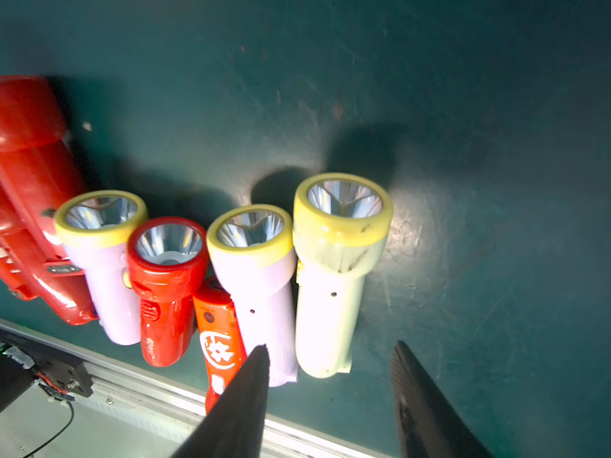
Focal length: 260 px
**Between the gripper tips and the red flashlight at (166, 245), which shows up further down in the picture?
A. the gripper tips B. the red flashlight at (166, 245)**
A

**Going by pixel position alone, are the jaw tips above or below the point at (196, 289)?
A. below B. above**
A

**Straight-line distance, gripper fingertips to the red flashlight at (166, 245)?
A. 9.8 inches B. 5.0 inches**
B

